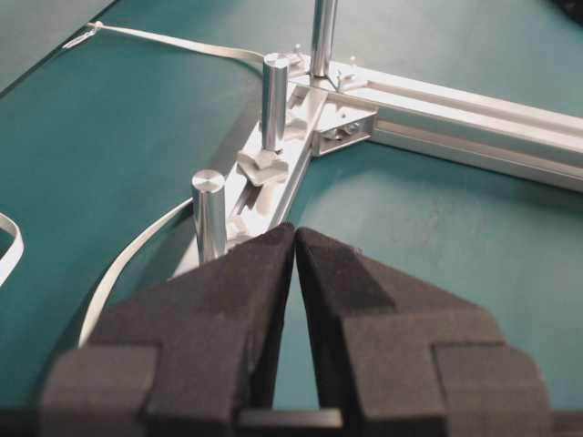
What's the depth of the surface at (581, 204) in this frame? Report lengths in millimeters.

323

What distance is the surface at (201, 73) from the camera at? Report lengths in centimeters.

38.3

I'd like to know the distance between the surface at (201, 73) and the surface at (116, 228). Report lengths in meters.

0.141

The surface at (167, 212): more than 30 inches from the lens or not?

no

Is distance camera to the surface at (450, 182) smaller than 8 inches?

no

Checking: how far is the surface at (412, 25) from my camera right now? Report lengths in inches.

17.4

